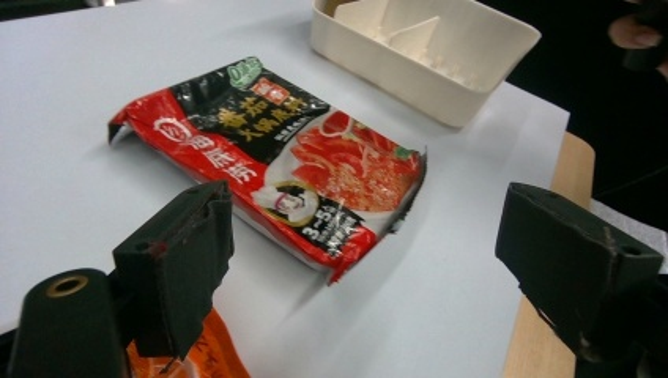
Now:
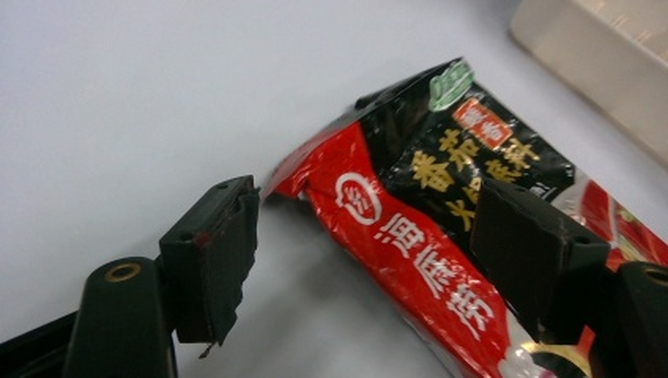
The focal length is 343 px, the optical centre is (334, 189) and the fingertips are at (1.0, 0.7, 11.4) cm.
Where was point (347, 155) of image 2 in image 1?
[163, 108]
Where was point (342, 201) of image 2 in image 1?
[158, 128]
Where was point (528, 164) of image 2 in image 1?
[300, 108]
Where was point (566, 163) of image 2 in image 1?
[325, 104]
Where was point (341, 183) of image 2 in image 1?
[159, 122]
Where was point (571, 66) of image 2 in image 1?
[350, 62]
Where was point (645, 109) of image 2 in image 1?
[391, 77]
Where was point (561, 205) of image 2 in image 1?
[313, 122]
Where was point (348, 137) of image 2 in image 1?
[163, 98]
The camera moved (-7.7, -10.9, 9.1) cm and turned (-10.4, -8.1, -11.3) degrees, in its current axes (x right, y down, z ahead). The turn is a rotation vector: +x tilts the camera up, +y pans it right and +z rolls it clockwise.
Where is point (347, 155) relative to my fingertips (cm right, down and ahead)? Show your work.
In image 1: (163, 108)
Lens distortion: small
With the camera's turn undone = (163, 108) rotated by (10.4, 8.1, 11.3) degrees = (235, 17)
Shift in y = 17 - 155 = -138 px
Pixels from centre = 17 - 189 = -172 px
Depth = (focal length * move down - pixels from centre * move ahead) / shift = (343 * (-10.9) - (-172) * 9.1) / (-138) = (-3738.7 - (-1565.2)) / (-138) = -2173.5 / (-138) = 15.8 cm
Right of the camera = (x - centre x) * depth / focal length = (347 - 334) * 15.8 / 343 = 0.6 cm
Down from the camera = (y - centre y) * depth / focal length = (155 - 189) * 15.8 / 343 = -1.6 cm
From the fingertips = (right, down, depth) - fingertips = (0.6, -1.6, 15.8) - (1.0, 0.7, 11.4) = (-0.4, -2.3, 4.4) cm
Between the fingers? no
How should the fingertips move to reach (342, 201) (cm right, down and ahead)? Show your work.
In image 1: (158, 128)
Lens distortion: small
With the camera's turn undone = (158, 128) rotated by (10.4, 8.1, 11.3) degrees = (228, 37)
Shift in y = 37 - 201 = -164 px
Pixels from centre = 37 - 189 = -152 px
Depth = (focal length * move down - pixels from centre * move ahead) / shift = (343 * (-10.9) - (-152) * 9.1) / (-164) = (-3738.7 - (-1383.2)) / (-164) = -2355.5 / (-164) = 14.4 cm
Right of the camera = (x - centre x) * depth / focal length = (342 - 334) * 14.4 / 343 = 0.3 cm
Down from the camera = (y - centre y) * depth / focal length = (201 - 189) * 14.4 / 343 = 0.5 cm
From the fingertips = (right, down, depth) - fingertips = (0.3, 0.5, 14.4) - (1.0, 0.7, 11.4) = (-0.7, -0.2, 3.0) cm
Between the fingers? no
